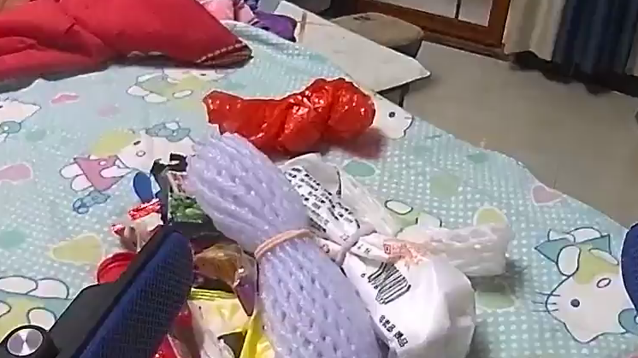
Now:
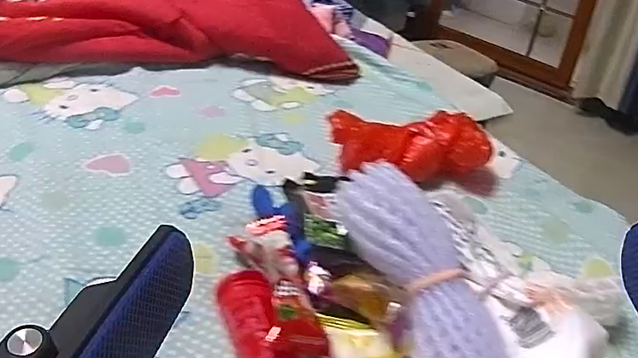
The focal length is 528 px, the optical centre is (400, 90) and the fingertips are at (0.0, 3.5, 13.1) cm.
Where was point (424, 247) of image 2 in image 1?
[264, 210]
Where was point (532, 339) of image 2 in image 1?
[390, 294]
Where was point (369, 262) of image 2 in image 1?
[221, 231]
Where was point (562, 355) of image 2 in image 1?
[419, 308]
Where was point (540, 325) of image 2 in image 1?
[399, 280]
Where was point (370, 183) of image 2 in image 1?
[211, 154]
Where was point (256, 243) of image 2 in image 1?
[131, 228]
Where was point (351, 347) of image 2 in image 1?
[220, 317]
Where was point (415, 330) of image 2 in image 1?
[262, 293]
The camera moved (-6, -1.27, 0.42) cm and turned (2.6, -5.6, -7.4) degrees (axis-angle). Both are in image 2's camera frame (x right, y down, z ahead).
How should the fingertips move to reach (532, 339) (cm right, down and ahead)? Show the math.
In image 1: (390, 294)
Lens distortion: too large to triangulate
Depth by eye ≈ 23.6 cm
Right of the camera ≈ 6.6 cm
Down from the camera ≈ 12.4 cm
From the fingertips = (right, down, depth) - fingertips = (6.6, 12.4, 23.6) - (0.0, 3.5, 13.1) = (6.6, 8.9, 10.5) cm
Is that point where the fingertips would close? no
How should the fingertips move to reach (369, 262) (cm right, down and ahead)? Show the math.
In image 1: (221, 231)
Lens distortion: too large to triangulate
Depth by eye ≈ 25.2 cm
Right of the camera ≈ -1.6 cm
Down from the camera ≈ 8.5 cm
From the fingertips = (right, down, depth) - fingertips = (-1.6, 8.5, 25.2) - (0.0, 3.5, 13.1) = (-1.6, 5.0, 12.1) cm
Is that point where the fingertips would close? no
